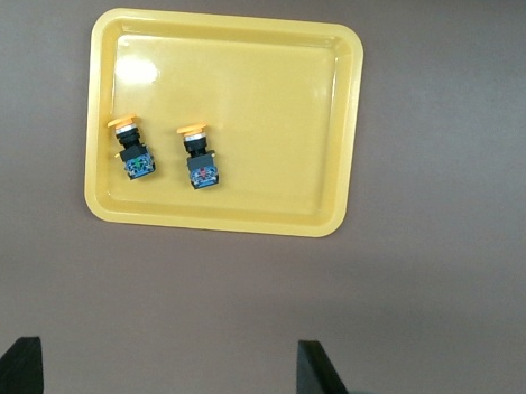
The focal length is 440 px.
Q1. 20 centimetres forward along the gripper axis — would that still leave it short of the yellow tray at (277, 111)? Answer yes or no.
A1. yes

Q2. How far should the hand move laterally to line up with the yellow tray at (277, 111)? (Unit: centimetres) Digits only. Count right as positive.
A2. +11.2

